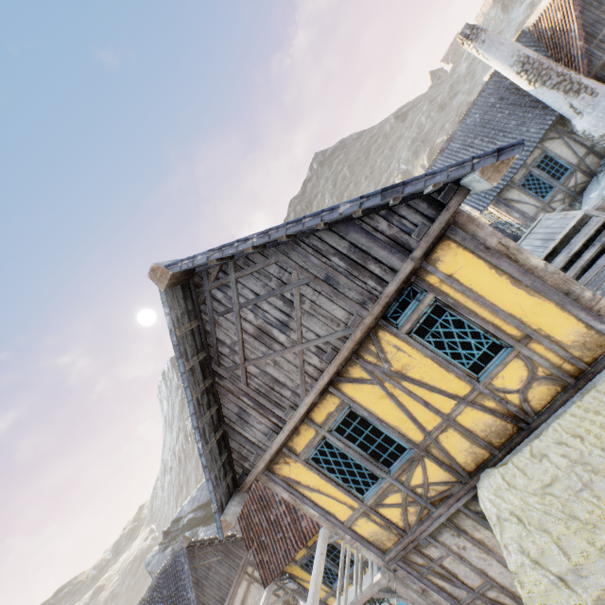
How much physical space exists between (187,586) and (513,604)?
12495 mm

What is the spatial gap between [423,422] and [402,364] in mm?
1048

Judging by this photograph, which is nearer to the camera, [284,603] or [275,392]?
[275,392]

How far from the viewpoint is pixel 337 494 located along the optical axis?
18.4 ft

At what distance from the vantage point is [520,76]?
11.7 metres

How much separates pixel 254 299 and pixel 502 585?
660 cm

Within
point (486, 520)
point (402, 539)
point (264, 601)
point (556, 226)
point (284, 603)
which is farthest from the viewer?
point (284, 603)

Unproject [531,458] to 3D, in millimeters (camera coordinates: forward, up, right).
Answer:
(4117, -2129, 3120)

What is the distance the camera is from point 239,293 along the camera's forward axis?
15.9 ft

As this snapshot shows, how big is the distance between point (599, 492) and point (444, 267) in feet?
9.75

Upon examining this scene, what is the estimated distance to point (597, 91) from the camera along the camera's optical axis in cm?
1106

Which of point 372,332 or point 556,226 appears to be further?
point 556,226

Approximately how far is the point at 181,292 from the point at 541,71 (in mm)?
15319

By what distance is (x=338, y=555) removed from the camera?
9812 millimetres

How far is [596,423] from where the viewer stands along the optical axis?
3645mm

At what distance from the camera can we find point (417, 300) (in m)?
4.52

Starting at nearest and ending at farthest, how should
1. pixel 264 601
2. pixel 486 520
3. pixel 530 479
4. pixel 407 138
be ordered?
pixel 530 479
pixel 486 520
pixel 264 601
pixel 407 138

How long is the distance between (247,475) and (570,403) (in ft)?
17.3

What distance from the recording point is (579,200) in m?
12.8

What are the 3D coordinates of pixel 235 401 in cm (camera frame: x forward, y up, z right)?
(529, -173, -117)

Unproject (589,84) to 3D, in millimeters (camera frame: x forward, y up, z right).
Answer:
(11094, 7991, 10522)

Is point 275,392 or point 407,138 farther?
point 407,138

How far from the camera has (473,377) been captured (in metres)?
4.59
